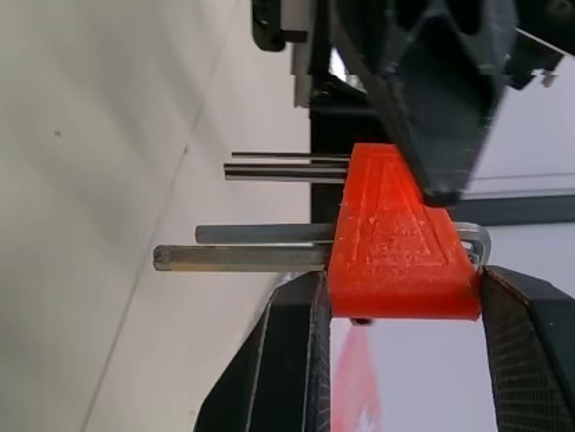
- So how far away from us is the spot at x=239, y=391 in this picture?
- 6.7 cm
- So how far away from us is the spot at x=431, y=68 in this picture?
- 7.8 cm
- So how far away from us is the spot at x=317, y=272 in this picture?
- 9.3 cm
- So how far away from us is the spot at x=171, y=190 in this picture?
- 29.6 cm
